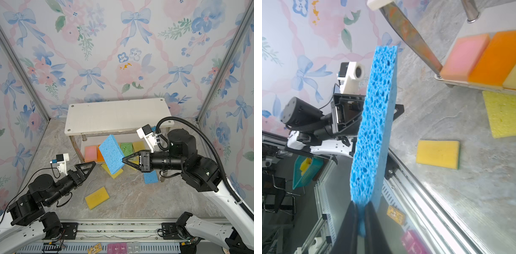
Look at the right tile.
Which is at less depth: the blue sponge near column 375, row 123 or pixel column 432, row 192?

the blue sponge near column 375, row 123

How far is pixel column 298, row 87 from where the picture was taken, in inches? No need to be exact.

around 23 inches

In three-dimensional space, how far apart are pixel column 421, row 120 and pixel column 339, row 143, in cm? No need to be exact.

around 31 centimetres

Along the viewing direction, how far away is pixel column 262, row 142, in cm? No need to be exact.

around 60 centimetres

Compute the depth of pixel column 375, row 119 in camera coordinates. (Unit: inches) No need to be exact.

around 4 inches

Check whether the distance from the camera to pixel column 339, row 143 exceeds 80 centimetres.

no

